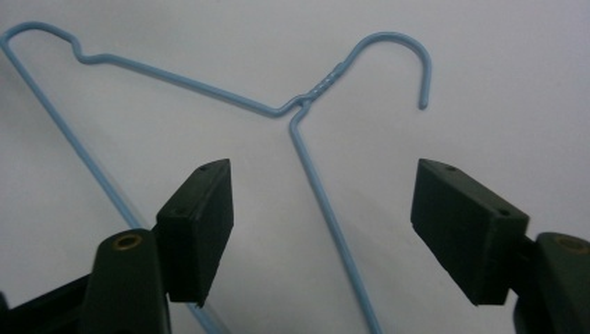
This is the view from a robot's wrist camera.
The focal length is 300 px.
far object the spot at column 486, row 317 vs the spot at column 240, row 120 ... spot at column 240, row 120
camera proximity the spot at column 337, row 113 vs the spot at column 482, row 199 ... spot at column 482, row 199
the spot at column 408, row 281 observed depth (cm) ... 14.3
